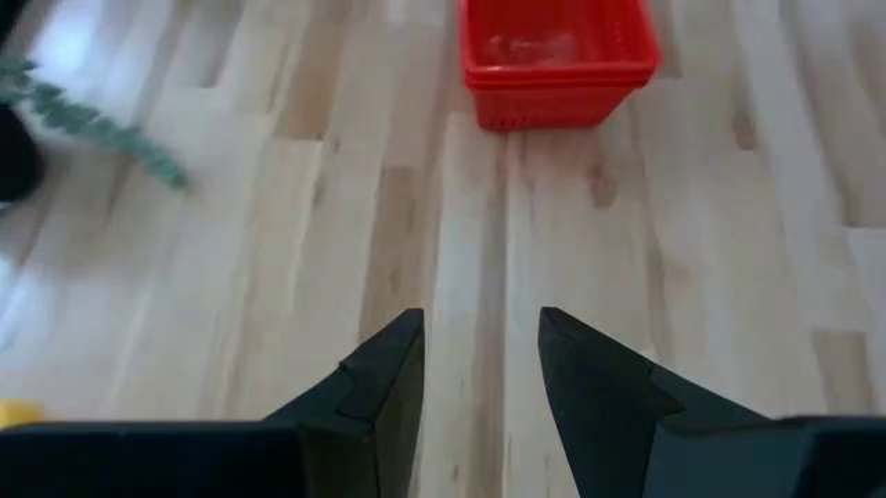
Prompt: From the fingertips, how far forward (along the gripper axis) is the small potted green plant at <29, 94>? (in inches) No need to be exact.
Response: Around 8 inches.

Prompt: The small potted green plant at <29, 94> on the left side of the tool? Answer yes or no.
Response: Yes.

